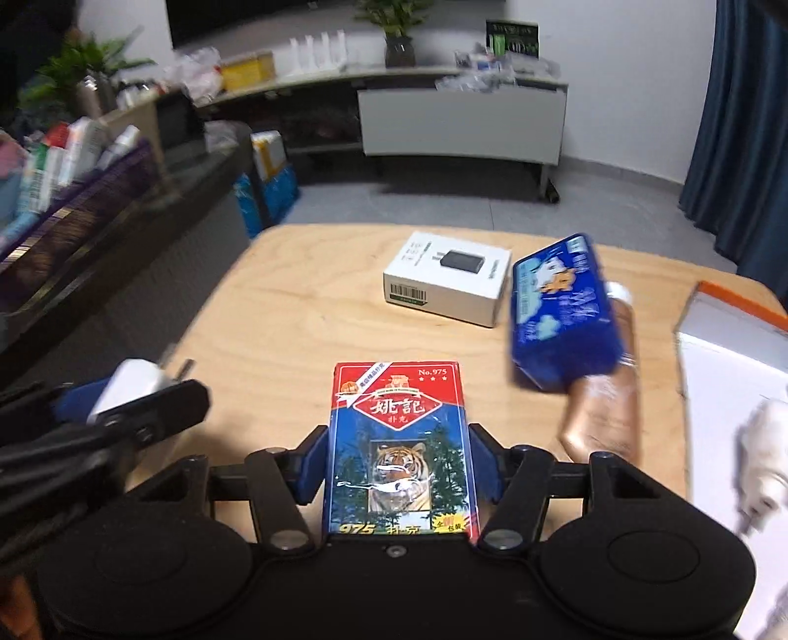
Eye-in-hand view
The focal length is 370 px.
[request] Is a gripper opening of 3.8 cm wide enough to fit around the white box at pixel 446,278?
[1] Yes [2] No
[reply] 2
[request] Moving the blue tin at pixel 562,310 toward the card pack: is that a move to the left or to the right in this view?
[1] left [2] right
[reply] 1
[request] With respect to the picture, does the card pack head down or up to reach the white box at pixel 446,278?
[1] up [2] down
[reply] 1
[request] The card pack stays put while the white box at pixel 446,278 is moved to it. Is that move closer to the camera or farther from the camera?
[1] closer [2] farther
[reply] 1
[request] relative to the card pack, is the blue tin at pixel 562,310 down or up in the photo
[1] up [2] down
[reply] 1
